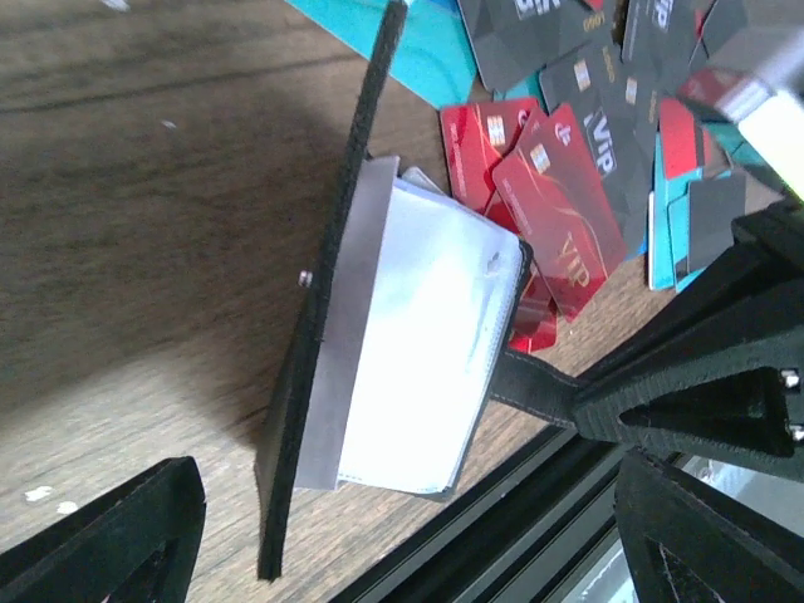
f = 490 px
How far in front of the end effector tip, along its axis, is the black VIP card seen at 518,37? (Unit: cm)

approx. 15.1cm

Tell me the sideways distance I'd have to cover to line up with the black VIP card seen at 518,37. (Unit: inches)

right by 1.7in

